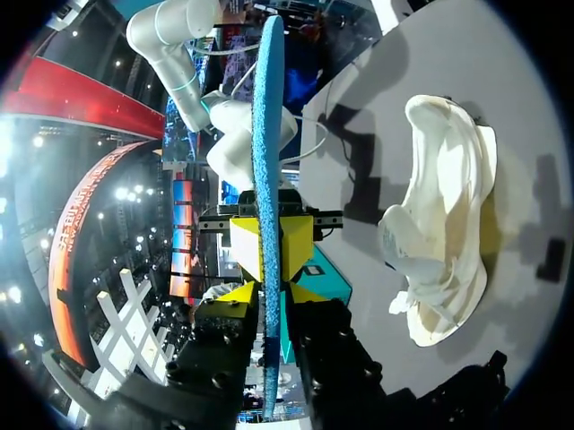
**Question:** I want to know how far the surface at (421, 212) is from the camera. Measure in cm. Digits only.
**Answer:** 16.7

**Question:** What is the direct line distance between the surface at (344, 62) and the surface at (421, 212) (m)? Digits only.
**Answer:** 2.341

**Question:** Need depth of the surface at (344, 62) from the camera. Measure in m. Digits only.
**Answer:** 1.584

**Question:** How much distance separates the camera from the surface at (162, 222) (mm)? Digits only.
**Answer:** 5360

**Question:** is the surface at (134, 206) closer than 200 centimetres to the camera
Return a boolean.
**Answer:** false

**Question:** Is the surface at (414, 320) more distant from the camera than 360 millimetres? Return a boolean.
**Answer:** false

